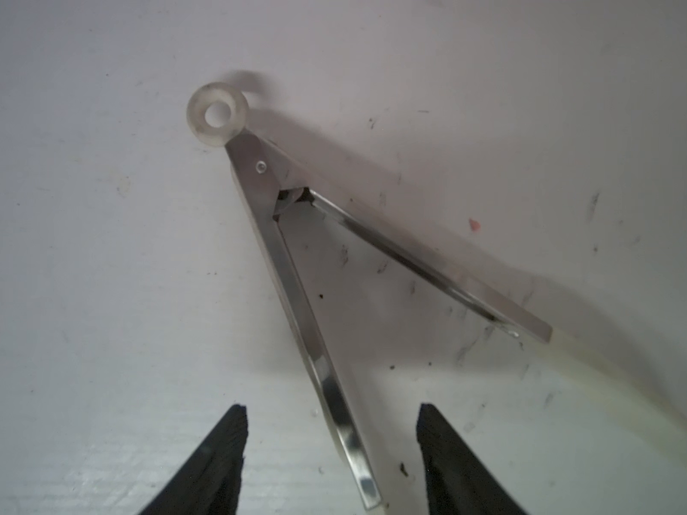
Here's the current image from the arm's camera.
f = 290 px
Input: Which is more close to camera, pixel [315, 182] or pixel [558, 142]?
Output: pixel [315, 182]
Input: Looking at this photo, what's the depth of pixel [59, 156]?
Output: approximately 117 millimetres
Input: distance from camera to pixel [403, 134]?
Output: approximately 130 millimetres
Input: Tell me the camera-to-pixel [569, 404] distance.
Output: approximately 135 millimetres
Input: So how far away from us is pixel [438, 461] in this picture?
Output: approximately 76 millimetres
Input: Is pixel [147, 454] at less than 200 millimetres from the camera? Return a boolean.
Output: true
